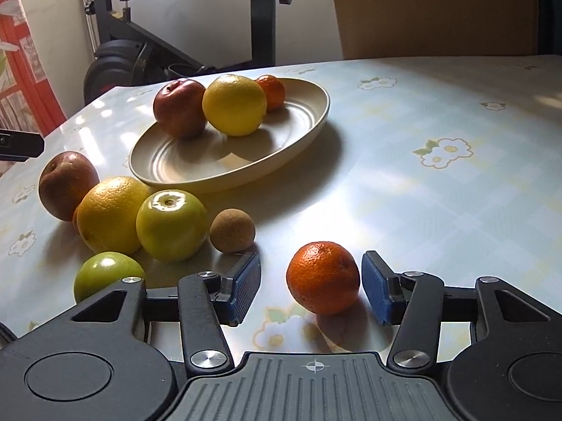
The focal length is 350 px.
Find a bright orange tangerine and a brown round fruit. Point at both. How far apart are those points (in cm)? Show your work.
Bright orange tangerine: pixel (323, 284), depth: about 13.1 cm
Brown round fruit: pixel (232, 229), depth: about 20.1 cm
Gap across the image: about 5.3 cm
Depth gap = 20.1 - 13.1 = 7.0 cm
Straight-line distance = sqrt(gap across the image^2 + depth gap^2) = sqrt(5.3^2 + 7.0^2) = 8.8 cm
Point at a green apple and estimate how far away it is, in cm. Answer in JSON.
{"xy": [170, 227], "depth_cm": 19.1}
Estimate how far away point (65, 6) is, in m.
1.045
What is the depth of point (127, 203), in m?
0.209
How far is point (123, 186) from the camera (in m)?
0.217
